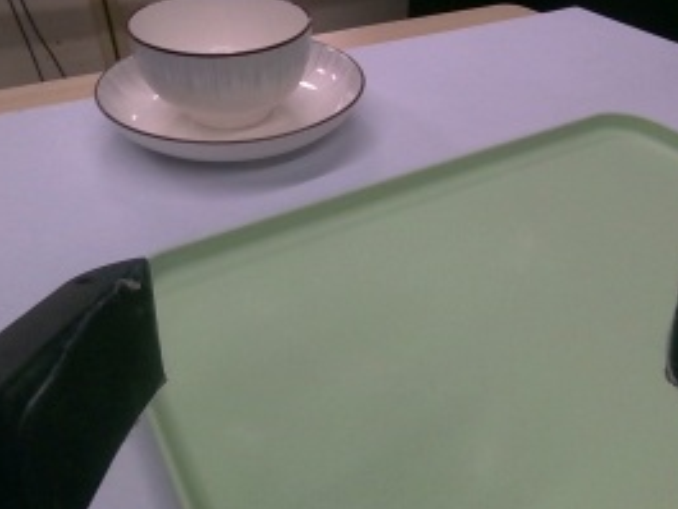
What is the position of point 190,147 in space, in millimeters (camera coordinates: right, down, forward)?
(-86, -63, 325)

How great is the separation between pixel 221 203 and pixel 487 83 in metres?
0.263

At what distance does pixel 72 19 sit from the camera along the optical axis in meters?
1.387

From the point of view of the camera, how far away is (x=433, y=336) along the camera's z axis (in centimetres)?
24.5

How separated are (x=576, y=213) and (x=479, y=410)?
15.5cm

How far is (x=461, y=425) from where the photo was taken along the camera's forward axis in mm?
212

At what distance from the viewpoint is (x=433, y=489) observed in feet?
0.635

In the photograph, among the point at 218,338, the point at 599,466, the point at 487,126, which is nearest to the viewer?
the point at 599,466

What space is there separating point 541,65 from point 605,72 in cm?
5.7

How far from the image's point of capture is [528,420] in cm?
21.4

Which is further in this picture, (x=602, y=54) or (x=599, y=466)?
(x=602, y=54)

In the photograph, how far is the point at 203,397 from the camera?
0.718ft

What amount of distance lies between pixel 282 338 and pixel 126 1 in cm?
147.7

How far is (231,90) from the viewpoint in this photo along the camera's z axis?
32.6cm

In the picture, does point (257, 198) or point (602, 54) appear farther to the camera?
point (602, 54)

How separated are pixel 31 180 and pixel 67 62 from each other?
129.8cm

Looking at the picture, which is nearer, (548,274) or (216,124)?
(548,274)

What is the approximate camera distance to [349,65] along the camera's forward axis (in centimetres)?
40.7

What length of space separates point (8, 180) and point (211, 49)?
0.155 metres

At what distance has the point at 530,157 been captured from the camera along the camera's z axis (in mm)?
363

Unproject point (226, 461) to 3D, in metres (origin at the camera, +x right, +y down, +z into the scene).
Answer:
(-0.040, 0.074, 0.199)

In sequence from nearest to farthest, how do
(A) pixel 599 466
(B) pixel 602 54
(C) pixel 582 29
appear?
(A) pixel 599 466
(B) pixel 602 54
(C) pixel 582 29

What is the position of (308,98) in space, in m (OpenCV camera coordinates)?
(-0.022, -0.114, 0.406)
